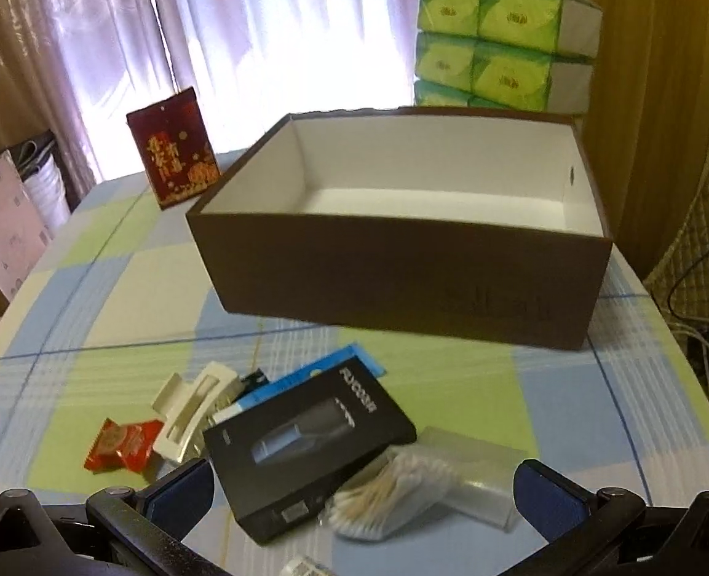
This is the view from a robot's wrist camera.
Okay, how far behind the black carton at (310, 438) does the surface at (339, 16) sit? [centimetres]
93.0 cm
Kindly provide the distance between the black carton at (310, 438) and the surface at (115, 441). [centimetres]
16.3 cm
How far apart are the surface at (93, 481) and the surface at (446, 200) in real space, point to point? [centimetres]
46.4 cm
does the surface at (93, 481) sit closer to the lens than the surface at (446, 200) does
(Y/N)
Y
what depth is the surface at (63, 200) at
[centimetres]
130.2 cm
